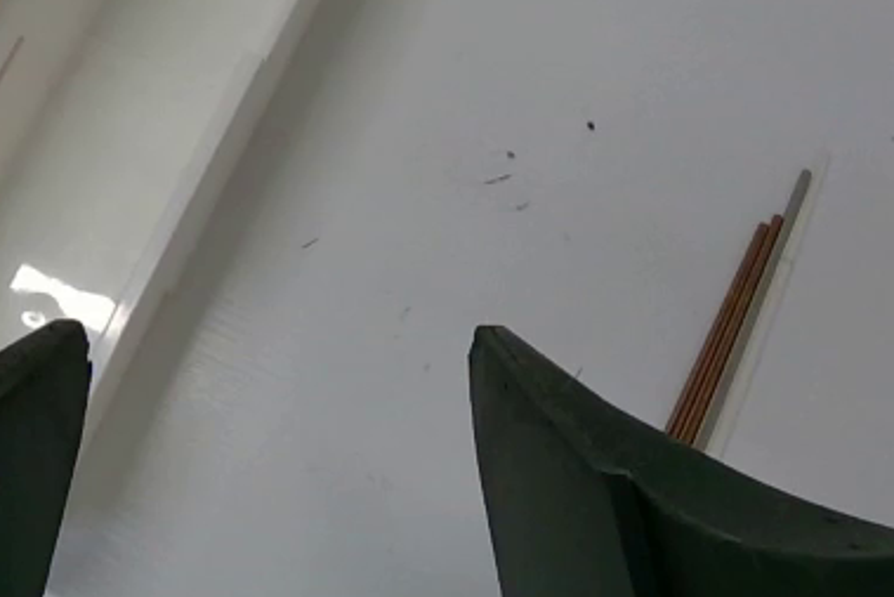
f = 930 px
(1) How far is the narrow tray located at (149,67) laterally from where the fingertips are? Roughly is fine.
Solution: My estimate is 6 centimetres left.
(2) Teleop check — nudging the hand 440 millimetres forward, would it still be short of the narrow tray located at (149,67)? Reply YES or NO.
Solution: NO
